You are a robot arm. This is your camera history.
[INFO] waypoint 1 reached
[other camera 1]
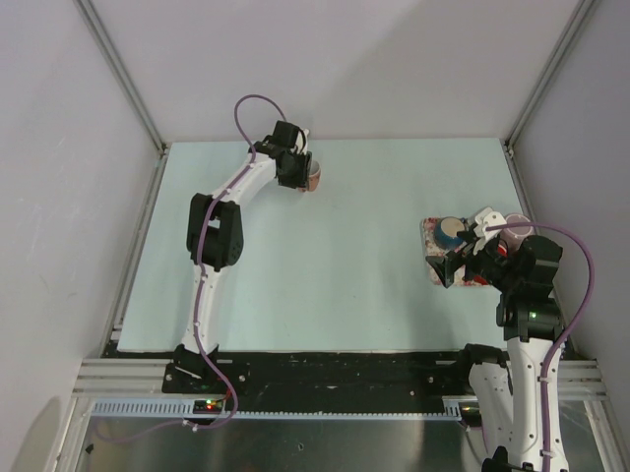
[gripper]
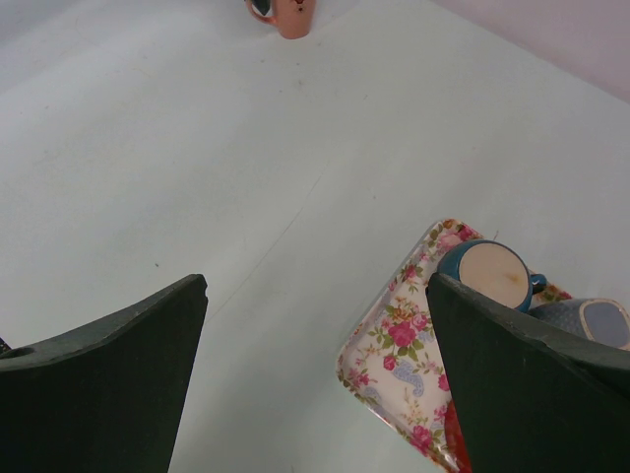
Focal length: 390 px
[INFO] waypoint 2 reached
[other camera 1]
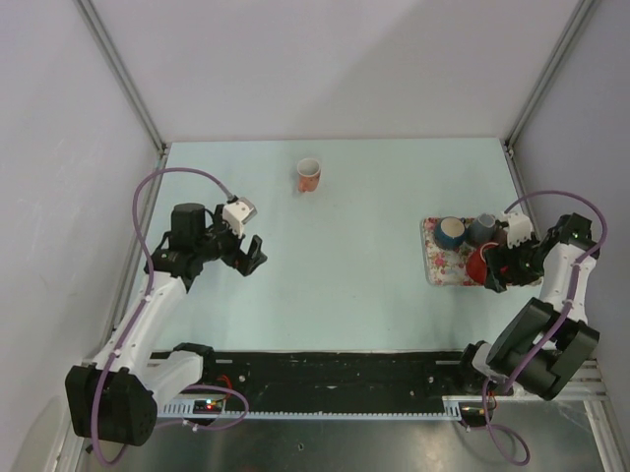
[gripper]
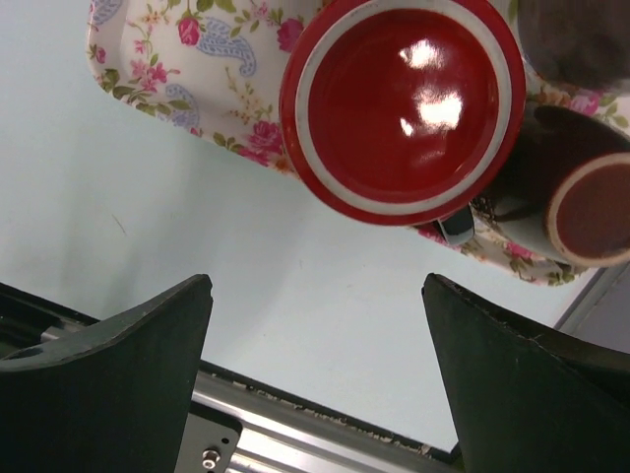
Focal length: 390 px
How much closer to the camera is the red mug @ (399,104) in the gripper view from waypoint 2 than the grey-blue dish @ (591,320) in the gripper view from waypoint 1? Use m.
0.167
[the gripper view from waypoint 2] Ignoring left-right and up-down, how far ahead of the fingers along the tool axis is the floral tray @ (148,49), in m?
0.127
